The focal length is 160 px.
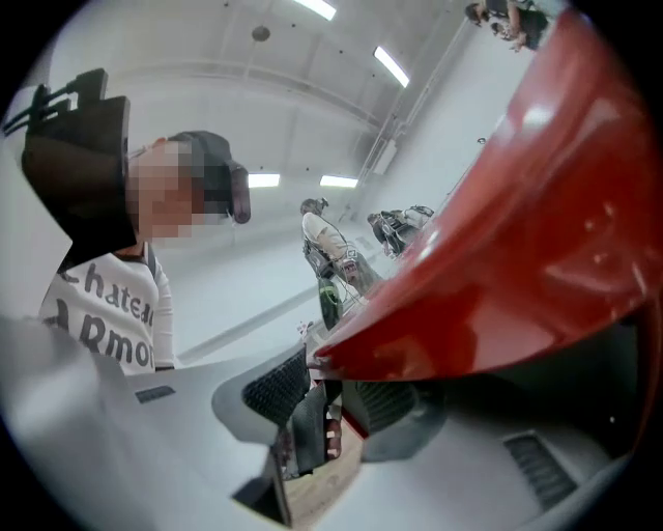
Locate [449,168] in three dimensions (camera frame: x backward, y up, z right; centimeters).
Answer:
(-282.0, 237.3, 280.4)

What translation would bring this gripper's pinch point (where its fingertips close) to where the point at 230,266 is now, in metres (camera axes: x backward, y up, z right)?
(-2.578, 0.108, -1.879)

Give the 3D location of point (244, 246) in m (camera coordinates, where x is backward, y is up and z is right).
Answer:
(-3.081, 0.479, -1.809)

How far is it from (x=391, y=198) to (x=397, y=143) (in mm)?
1563

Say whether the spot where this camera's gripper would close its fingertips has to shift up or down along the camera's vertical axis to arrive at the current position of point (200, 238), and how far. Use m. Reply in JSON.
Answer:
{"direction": "up", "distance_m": 0.622}

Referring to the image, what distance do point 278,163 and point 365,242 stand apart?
10.386ft

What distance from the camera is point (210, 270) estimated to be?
97.77 inches

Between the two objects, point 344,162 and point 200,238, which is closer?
point 200,238

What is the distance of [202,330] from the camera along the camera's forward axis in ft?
6.16

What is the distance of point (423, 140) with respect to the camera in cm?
294.5

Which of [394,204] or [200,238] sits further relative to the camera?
[394,204]

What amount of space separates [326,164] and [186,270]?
3.68 meters

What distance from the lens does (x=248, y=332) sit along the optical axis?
218.6cm

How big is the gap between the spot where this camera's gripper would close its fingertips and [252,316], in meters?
2.63

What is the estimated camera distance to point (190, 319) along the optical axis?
187.7 cm

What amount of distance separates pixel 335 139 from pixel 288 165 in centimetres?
122.2

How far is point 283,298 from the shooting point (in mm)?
2701

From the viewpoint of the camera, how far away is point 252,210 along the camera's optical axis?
9.543 ft

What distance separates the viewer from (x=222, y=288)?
93.73 inches

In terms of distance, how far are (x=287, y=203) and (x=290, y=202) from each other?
8.0 centimetres

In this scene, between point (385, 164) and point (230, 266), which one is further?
point (385, 164)

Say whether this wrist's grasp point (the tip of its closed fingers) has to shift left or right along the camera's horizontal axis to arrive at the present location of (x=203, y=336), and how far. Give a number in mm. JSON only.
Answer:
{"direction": "left", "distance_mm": 1851}

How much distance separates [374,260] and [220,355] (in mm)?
4052

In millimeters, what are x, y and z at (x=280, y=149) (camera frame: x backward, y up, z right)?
(-2416, 2188, -921)

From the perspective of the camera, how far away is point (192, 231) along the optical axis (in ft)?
7.26
